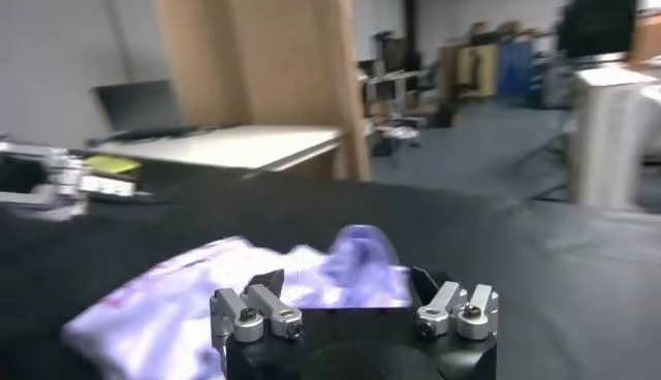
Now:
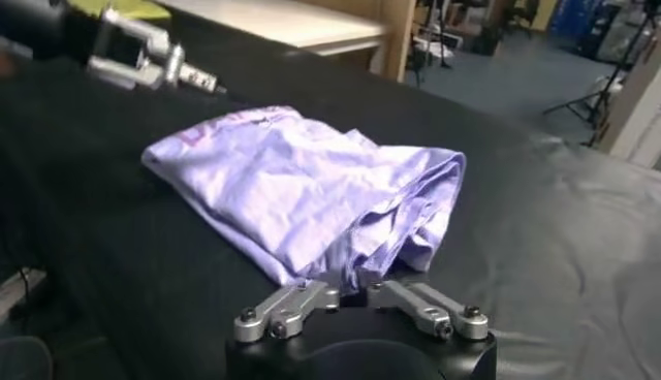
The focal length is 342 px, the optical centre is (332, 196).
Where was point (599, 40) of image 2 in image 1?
[540, 94]
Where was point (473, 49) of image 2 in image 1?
[436, 124]
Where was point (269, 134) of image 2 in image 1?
[201, 276]
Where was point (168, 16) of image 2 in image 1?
[140, 165]
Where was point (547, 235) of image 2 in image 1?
[524, 316]
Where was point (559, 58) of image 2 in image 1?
[514, 114]
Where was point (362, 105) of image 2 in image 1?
[315, 212]
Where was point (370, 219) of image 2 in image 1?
hidden
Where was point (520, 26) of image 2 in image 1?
[470, 96]
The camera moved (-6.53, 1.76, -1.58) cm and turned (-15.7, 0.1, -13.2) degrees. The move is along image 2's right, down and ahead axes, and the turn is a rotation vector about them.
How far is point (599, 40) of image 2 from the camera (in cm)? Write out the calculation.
Match in image 1: (540, 94)
Lens distortion: small
Without the rotation = (540, 94) rotated by (15.7, -0.1, 13.2) degrees = (593, 40)
Parallax in x = 593 - 599 = -6 px, too small to triangulate
Depth by eye ≈ 523.7 cm
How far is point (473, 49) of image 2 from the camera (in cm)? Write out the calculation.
Match in image 1: (436, 124)
Lens distortion: small
Without the rotation = (436, 124) rotated by (15.7, -0.1, 13.2) degrees = (471, 48)
Parallax in x = 471 - 473 = -2 px, too small to triangulate
Depth by eye ≈ 487.5 cm
